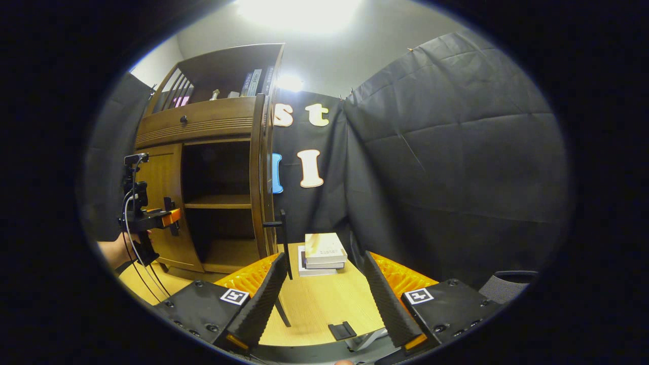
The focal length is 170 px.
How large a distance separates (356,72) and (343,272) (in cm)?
169.9

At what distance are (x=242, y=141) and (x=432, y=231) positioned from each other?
75.8cm

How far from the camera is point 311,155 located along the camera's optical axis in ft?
3.958

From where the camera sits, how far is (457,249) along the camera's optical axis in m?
0.399

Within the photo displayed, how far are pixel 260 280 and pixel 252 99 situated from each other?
0.522 meters

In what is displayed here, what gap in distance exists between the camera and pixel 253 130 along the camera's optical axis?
170mm

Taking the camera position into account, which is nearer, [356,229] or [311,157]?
[356,229]

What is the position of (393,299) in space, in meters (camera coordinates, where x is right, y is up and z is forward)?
(0.037, -0.071, 0.062)

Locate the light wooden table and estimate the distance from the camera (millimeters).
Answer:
(314, 304), 398 millimeters

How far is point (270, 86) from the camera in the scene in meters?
0.470

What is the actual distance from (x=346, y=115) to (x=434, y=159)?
3.209ft

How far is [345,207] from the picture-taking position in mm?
1219

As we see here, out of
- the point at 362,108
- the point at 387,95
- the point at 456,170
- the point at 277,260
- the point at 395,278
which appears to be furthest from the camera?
the point at 362,108

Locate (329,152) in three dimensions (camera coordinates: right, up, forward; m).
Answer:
(0.032, 0.300, 1.246)

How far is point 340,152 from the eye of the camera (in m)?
1.264

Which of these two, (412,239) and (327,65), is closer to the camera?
(412,239)

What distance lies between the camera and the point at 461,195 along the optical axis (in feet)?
1.319

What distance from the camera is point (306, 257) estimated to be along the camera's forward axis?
583 mm
